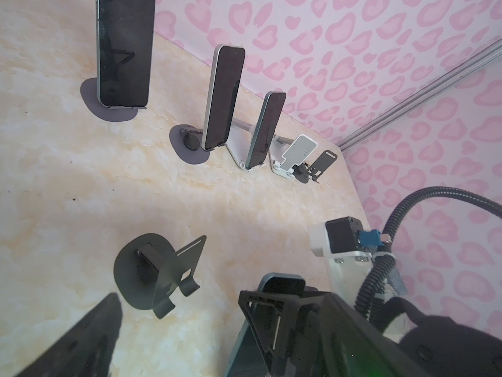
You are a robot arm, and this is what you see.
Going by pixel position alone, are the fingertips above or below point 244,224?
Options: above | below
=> below
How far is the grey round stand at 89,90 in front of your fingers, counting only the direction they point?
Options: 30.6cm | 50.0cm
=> 30.6cm
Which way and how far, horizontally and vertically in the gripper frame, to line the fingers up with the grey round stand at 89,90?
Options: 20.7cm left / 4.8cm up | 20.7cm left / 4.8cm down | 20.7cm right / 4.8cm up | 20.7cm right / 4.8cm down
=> 20.7cm left / 4.8cm up
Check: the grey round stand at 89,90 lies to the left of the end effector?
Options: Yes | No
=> Yes
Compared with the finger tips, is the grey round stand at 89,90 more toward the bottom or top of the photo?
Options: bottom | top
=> top
